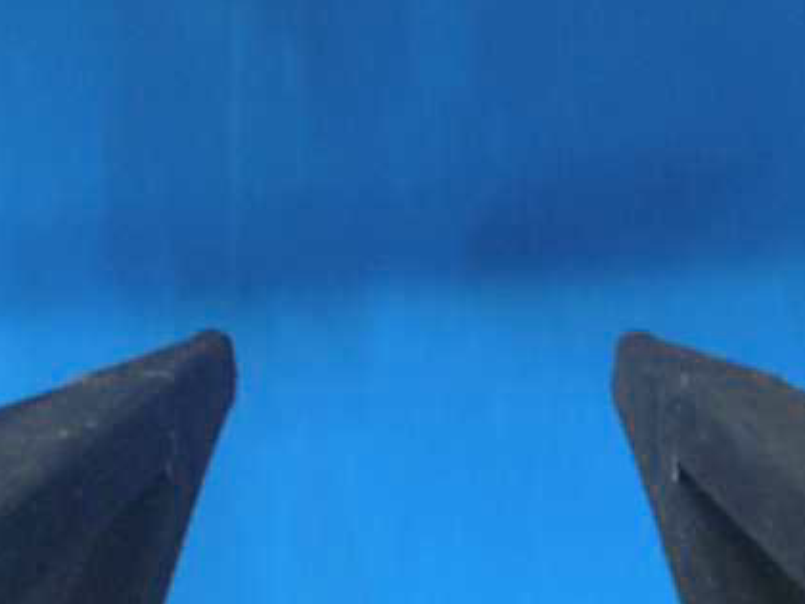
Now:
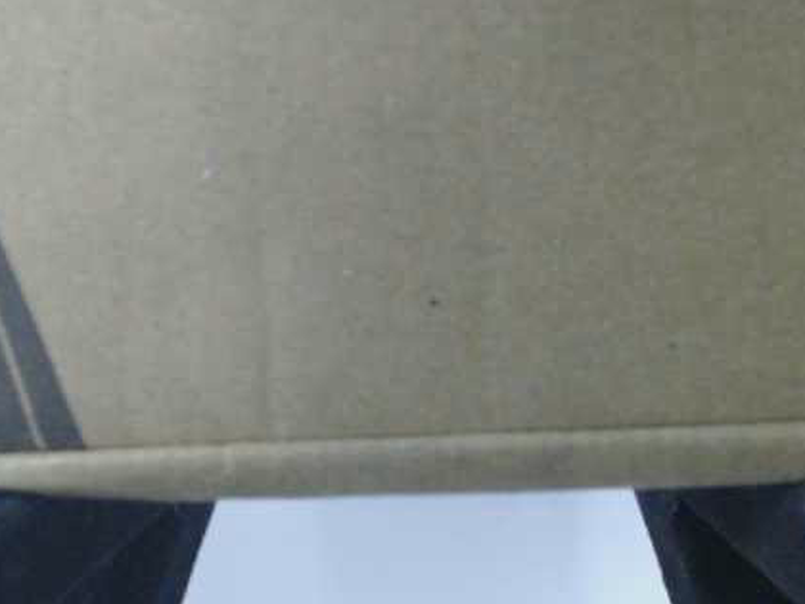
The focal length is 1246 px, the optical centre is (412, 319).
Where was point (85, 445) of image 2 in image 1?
out of view
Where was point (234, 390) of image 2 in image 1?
out of view
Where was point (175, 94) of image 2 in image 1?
out of view
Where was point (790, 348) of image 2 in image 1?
out of view
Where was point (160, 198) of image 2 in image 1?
out of view
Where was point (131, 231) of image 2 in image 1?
out of view
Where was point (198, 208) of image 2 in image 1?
out of view
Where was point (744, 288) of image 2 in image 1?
out of view
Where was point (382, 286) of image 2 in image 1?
out of view
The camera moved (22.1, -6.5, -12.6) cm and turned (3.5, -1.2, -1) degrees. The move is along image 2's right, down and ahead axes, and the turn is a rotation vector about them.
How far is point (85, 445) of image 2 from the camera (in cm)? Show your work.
Match in image 1: out of view, so can't triangulate
Estimated depth: about 9.8 cm
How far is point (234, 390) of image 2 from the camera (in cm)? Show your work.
Match in image 1: out of view, so can't triangulate
Estimated depth: about 9.6 cm
